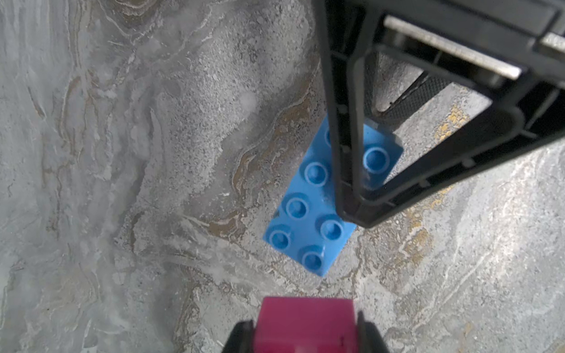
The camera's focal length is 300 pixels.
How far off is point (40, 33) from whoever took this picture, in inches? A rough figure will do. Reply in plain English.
Point (40, 33) has a depth from the camera of 9 in.
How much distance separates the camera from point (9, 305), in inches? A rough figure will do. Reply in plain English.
Point (9, 305) sits 13 in from the camera.
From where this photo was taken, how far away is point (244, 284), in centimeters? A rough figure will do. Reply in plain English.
Seen from the camera, point (244, 284) lies at a depth of 24 cm.
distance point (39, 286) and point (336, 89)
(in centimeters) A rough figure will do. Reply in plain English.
The segment joining point (39, 286) and point (336, 89) has a length of 36 cm.
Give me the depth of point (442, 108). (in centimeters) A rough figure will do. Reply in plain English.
The distance between the lens and point (442, 108) is 17 cm.
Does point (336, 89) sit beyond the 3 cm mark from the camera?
Yes
